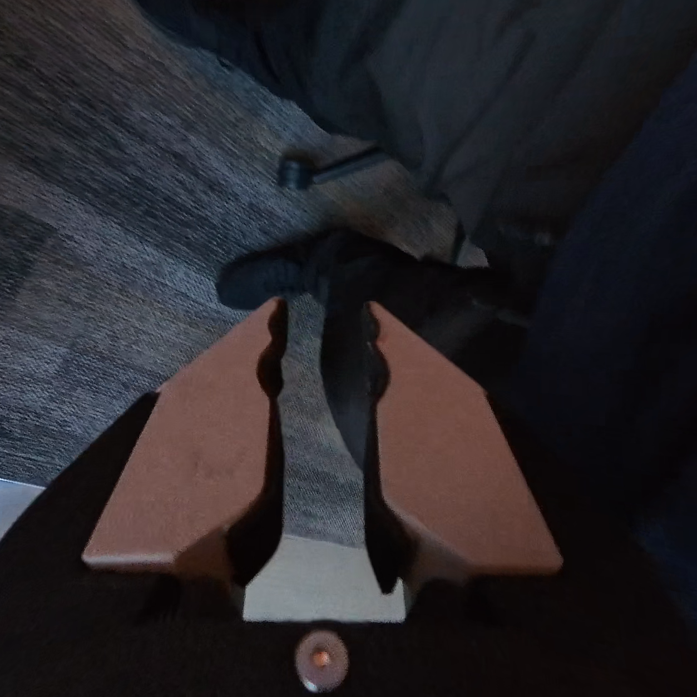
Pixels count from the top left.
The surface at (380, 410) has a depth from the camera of 90 millimetres.
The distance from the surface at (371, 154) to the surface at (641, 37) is 599 millimetres.
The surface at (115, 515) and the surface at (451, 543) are 51 millimetres apart.
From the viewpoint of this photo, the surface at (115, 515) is 68 millimetres away.
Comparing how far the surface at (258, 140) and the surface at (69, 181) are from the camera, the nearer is the surface at (69, 181).
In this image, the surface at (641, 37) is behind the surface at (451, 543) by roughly 145 millimetres.
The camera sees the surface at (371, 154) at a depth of 771 millimetres.
